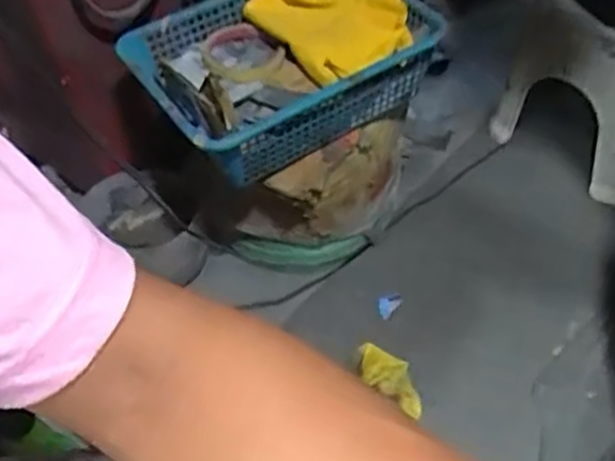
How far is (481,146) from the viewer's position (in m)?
1.07

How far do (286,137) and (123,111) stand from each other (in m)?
0.28

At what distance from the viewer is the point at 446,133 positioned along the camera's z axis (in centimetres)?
112.8

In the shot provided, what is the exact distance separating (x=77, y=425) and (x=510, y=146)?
2.920 ft

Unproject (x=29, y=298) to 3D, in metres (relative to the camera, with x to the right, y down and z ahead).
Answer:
(-0.094, 0.023, 0.246)

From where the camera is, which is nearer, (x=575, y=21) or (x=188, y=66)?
(x=188, y=66)

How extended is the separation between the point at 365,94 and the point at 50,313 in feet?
1.88

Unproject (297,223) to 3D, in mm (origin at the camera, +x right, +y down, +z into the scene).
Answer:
(-11, -9, 860)

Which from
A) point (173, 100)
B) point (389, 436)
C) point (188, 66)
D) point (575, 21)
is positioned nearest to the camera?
point (389, 436)

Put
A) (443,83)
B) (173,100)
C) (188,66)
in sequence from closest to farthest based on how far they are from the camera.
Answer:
(173,100) < (188,66) < (443,83)

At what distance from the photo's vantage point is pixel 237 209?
0.90 m

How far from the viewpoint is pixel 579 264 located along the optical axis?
930 mm

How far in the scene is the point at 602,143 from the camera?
37.38 inches

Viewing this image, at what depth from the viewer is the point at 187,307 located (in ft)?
0.95

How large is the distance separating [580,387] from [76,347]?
66.5 centimetres

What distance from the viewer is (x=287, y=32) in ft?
2.83

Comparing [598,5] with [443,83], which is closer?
[598,5]

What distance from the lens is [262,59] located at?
0.84 m

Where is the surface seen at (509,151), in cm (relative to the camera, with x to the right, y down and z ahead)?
(29.2, -11.4, 104.9)

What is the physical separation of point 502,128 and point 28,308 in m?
0.92

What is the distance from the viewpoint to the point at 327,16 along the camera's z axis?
85.9 centimetres

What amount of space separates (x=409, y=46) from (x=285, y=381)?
579 mm

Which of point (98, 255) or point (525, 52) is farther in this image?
point (525, 52)
